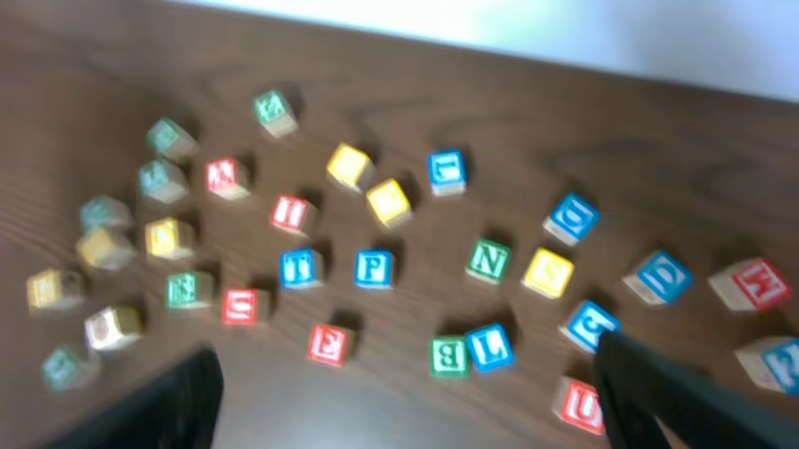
<question>Suppose a robot drags the yellow-faced cube near (547, 275) a little to the right. Relative to the image, is that toward the centre or away from the centre?</question>
<answer>away from the centre</answer>
<question>If this photo were flipped vertically, would the green-edged cube near (447, 347) appear on the left or right side of the gripper?</question>
<answer>right</answer>
